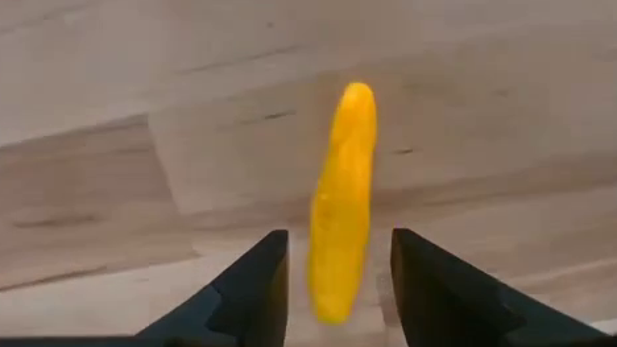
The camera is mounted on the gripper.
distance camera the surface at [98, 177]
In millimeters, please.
119mm

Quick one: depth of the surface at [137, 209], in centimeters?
12.2cm

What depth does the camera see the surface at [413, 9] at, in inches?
4.0in

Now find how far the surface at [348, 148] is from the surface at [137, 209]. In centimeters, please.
6.4cm

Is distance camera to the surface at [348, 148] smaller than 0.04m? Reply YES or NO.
NO

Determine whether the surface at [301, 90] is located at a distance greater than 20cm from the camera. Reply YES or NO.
NO

